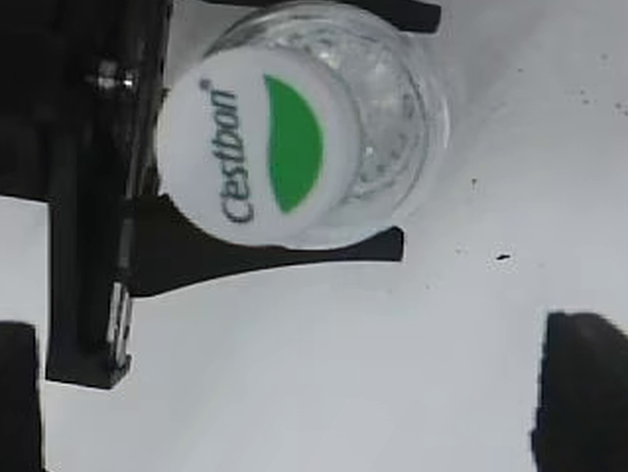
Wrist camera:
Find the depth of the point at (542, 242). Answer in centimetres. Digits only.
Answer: 31.4
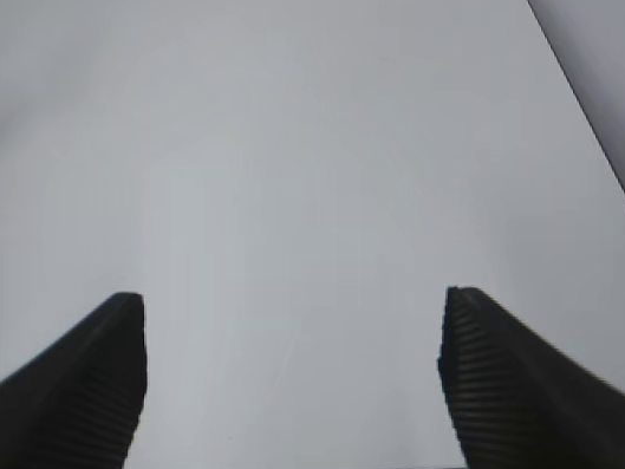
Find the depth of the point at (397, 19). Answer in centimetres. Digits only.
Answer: 56.7
